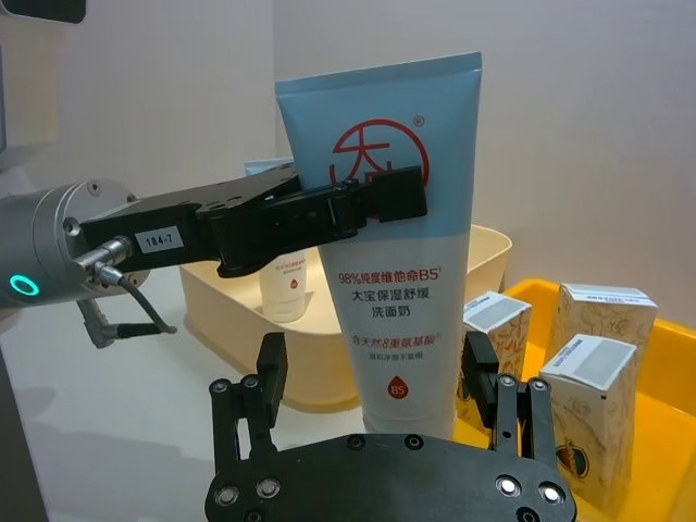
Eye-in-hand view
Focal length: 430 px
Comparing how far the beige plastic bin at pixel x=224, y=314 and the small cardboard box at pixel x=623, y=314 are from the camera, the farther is the beige plastic bin.
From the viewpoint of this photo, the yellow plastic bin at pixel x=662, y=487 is 28.5 centimeters away.
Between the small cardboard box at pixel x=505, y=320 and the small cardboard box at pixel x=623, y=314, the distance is 10.6 centimeters.
